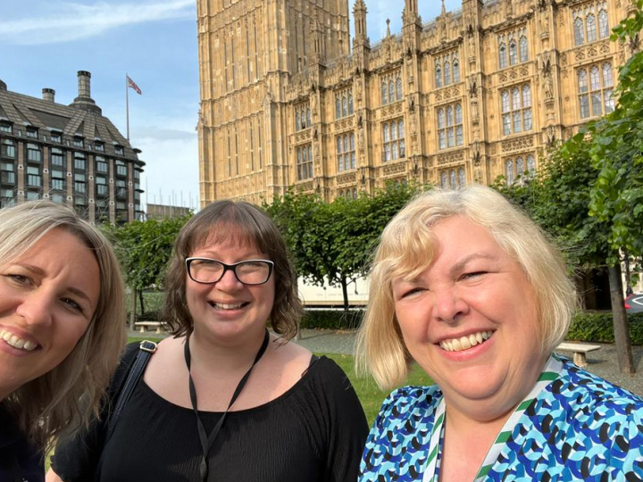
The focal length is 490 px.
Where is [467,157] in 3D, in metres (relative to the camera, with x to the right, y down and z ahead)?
(7.74, -4.44, 26.12)

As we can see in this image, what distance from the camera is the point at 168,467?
1623 mm

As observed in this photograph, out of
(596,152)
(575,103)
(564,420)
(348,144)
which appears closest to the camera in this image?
(564,420)

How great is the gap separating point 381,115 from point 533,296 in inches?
1176

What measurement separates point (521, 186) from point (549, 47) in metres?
12.5

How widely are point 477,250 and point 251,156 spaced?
36372 millimetres

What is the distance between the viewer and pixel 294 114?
113 feet

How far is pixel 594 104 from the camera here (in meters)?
23.0

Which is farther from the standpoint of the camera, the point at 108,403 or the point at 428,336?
the point at 108,403

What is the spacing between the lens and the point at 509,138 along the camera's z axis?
24977 mm

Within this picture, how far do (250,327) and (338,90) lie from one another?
32133mm

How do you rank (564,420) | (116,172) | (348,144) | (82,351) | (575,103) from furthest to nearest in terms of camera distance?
(116,172)
(348,144)
(575,103)
(82,351)
(564,420)

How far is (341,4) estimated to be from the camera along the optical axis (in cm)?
4187

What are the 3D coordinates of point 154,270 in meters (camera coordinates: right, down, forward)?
(-6.09, 1.09, 17.56)

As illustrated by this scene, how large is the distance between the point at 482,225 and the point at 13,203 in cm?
142

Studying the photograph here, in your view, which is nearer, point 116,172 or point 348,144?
point 348,144

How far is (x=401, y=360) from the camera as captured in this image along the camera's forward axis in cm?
164

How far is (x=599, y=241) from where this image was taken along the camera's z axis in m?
9.04

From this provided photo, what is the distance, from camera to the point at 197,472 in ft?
5.29

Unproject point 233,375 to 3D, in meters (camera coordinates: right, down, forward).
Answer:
(-0.34, 0.52, 1.87)

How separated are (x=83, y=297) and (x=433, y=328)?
1.02m

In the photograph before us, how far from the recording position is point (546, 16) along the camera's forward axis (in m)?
23.7
